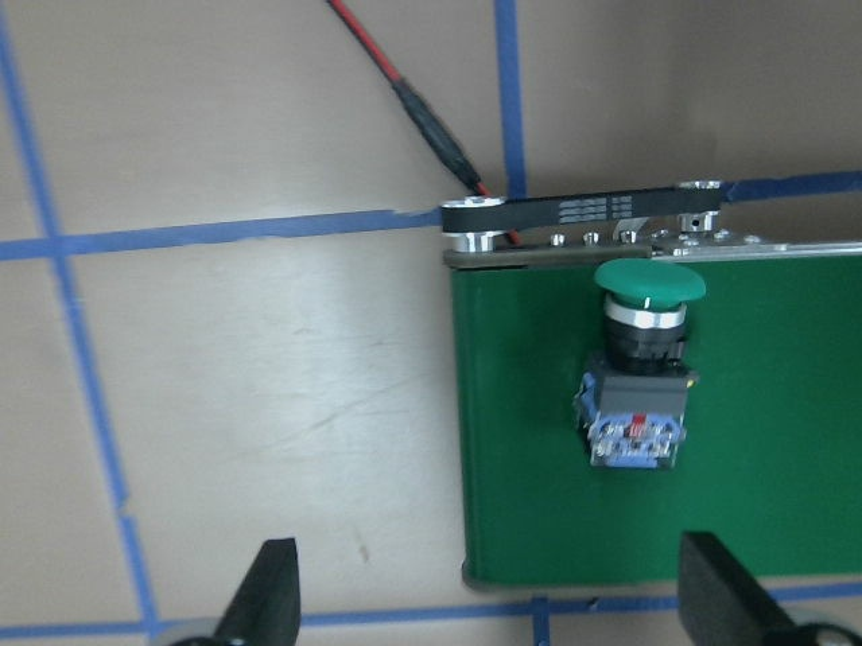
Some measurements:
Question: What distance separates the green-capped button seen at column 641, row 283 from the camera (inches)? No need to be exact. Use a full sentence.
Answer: Looking through the camera, the green-capped button seen at column 641, row 283 is about 9 in away.

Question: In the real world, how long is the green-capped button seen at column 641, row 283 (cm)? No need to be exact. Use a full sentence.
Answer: Physically, the green-capped button seen at column 641, row 283 is about 4 cm in length.

